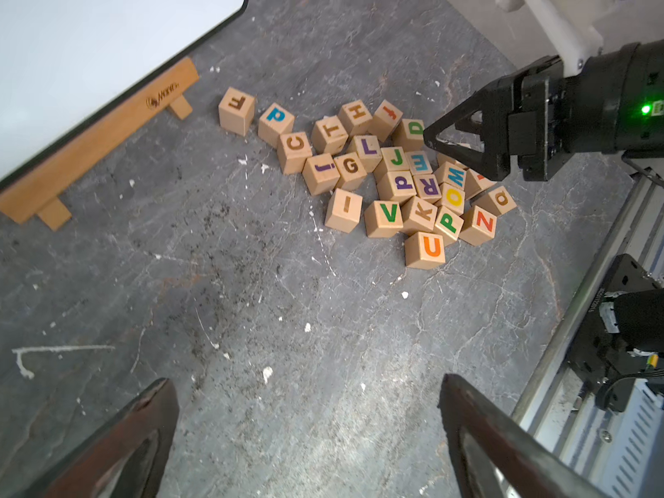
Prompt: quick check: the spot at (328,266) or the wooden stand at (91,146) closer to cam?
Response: It's the wooden stand at (91,146).

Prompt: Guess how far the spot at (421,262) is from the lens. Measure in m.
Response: 0.308m or so.

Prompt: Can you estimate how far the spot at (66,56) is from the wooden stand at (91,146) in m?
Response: About 0.061m.

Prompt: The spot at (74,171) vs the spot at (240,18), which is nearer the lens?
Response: That's the spot at (74,171).

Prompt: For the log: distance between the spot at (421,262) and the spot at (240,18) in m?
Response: It comes to 0.385m.

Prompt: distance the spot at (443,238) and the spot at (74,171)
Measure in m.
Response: Around 0.346m.

